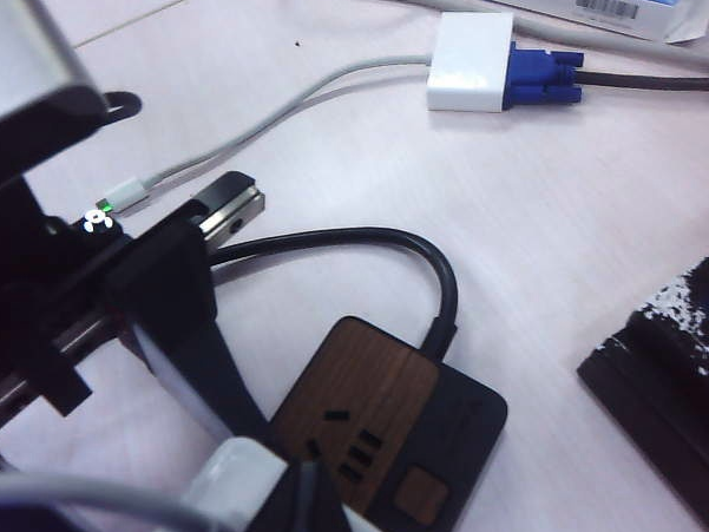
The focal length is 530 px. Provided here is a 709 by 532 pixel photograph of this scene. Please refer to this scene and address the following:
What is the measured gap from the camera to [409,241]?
0.250m

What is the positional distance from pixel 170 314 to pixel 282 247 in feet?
0.368

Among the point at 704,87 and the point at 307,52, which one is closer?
the point at 704,87

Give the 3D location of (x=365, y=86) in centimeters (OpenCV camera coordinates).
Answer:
(0.6, -10.3, 30.8)

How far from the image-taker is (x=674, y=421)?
0.580 feet

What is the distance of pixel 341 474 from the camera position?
186 millimetres

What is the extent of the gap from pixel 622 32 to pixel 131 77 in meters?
0.294

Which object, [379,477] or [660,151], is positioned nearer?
[379,477]

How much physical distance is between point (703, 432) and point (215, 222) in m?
0.171

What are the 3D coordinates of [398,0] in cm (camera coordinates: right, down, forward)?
(2.7, -16.7, 33.8)

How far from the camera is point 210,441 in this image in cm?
23.2

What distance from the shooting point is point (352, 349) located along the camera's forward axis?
20.5 cm

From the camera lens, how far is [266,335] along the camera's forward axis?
24.9 centimetres

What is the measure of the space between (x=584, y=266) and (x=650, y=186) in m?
0.052

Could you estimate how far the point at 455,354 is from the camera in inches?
9.04

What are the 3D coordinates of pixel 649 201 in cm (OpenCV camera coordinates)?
(13.5, -3.0, 24.6)

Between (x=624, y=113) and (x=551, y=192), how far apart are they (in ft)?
0.197

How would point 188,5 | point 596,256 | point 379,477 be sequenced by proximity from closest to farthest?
point 379,477
point 596,256
point 188,5

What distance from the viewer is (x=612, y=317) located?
0.740 ft

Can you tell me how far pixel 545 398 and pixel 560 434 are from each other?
1.5 centimetres

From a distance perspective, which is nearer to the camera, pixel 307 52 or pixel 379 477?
pixel 379 477

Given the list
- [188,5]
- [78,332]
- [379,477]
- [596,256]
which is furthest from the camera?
[188,5]

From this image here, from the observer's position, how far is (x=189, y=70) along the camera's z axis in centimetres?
34.0
